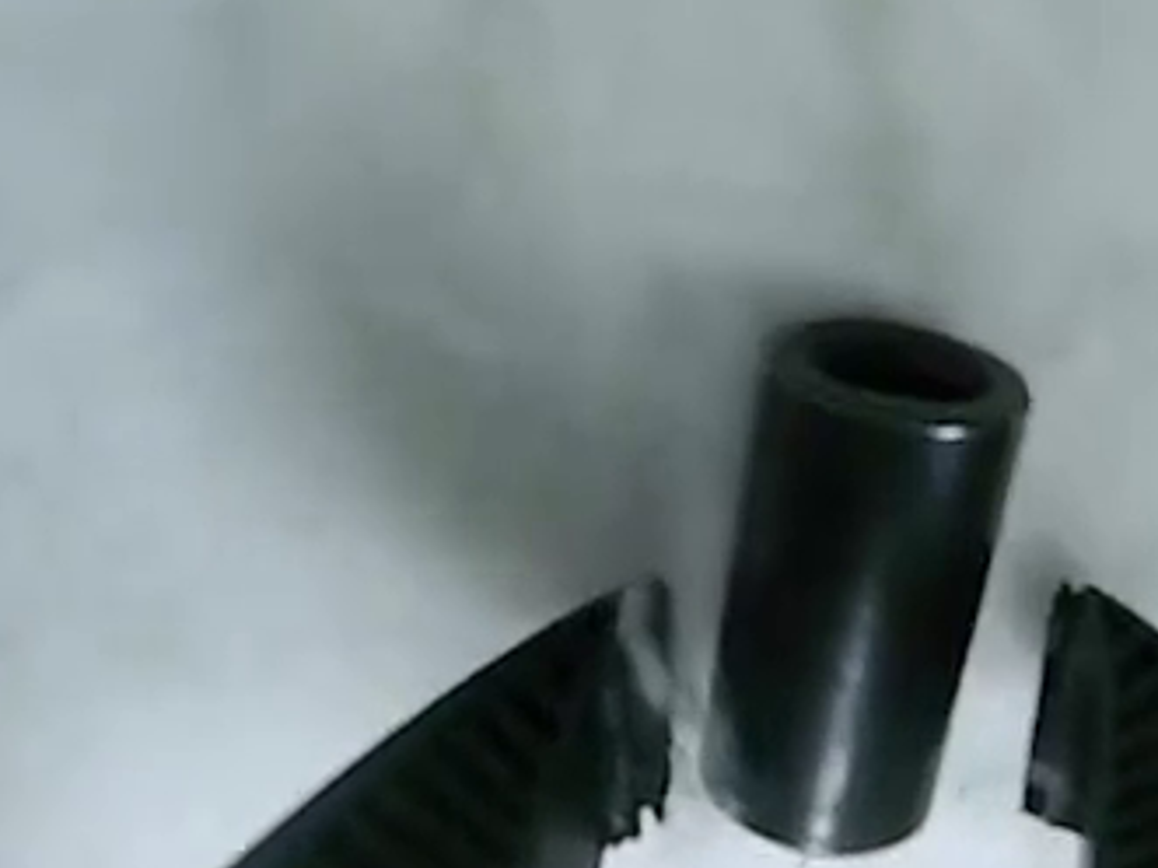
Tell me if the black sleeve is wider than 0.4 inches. Yep.
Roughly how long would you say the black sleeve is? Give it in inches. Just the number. 1.7
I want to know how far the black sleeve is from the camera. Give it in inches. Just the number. 4.9
